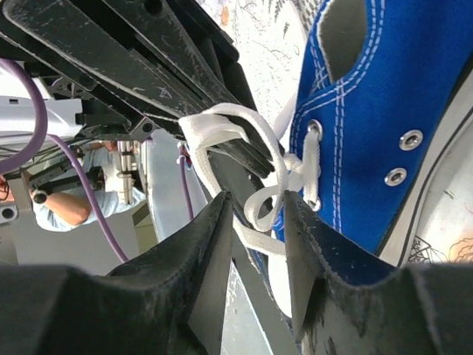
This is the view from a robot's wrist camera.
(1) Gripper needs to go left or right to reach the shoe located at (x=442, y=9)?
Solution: right
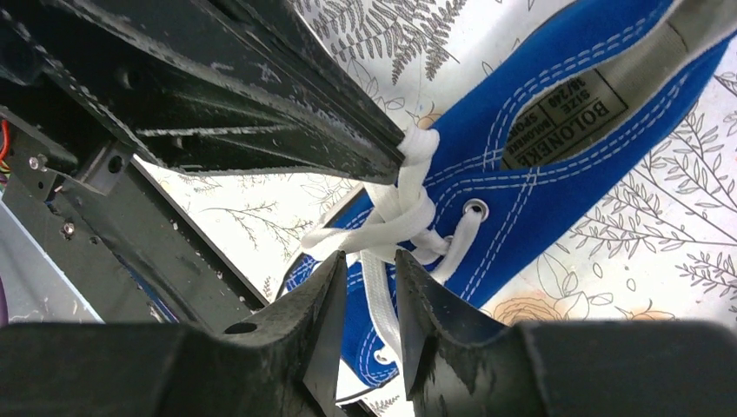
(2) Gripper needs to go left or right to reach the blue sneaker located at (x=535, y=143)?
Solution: right
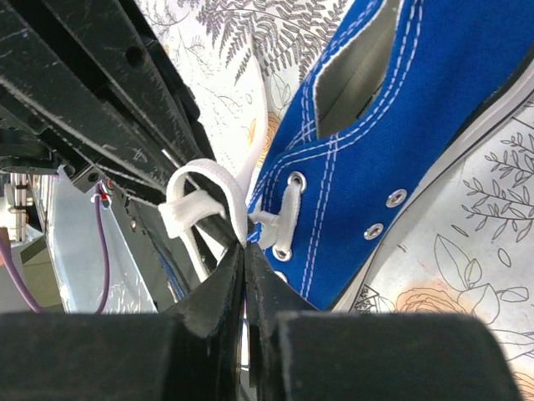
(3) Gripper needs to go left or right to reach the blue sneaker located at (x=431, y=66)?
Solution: right
